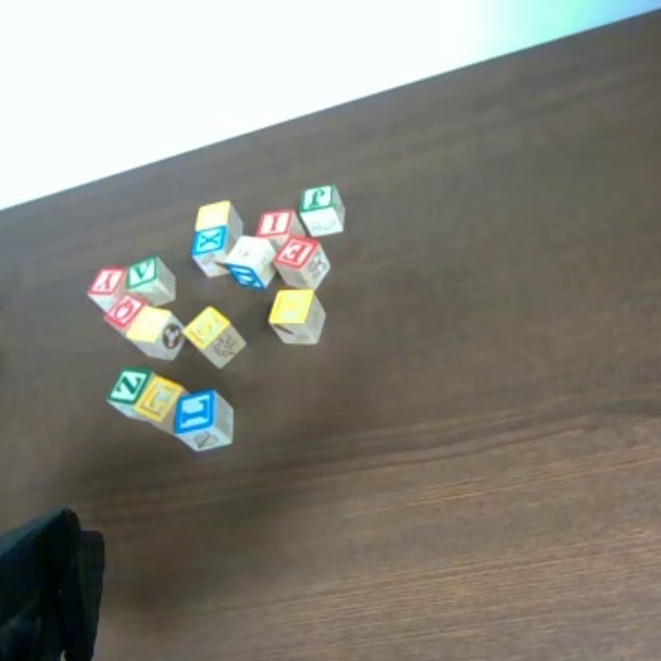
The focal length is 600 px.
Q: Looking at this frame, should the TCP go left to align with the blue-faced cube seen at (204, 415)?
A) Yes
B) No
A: A
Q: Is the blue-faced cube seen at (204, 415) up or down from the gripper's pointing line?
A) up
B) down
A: B
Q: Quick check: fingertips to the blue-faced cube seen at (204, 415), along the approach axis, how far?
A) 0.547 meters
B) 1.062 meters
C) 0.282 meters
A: C
